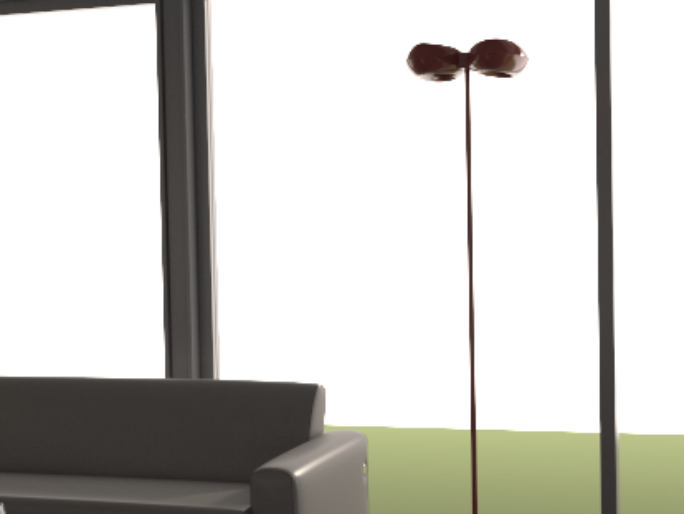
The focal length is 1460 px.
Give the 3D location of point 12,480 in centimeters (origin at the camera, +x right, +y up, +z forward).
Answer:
(-114, -77, 499)

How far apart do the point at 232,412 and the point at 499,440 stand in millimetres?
3491

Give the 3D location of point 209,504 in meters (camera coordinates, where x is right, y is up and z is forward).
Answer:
(-0.41, -0.77, 4.50)

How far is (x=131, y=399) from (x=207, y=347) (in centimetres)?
52

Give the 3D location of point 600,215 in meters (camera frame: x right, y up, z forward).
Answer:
(0.92, 0.15, 5.28)

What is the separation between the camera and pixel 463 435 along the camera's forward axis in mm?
8580

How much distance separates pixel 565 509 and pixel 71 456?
2280 mm

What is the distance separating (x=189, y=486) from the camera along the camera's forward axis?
191 inches

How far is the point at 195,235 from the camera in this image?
18.8 feet

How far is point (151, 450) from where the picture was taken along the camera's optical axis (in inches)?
205

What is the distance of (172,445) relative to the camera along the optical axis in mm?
5188

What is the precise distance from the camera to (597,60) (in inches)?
207

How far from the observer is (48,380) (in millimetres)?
5452

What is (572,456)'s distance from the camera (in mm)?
7774

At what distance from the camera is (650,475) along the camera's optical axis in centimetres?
721

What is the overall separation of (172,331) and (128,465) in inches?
26.6
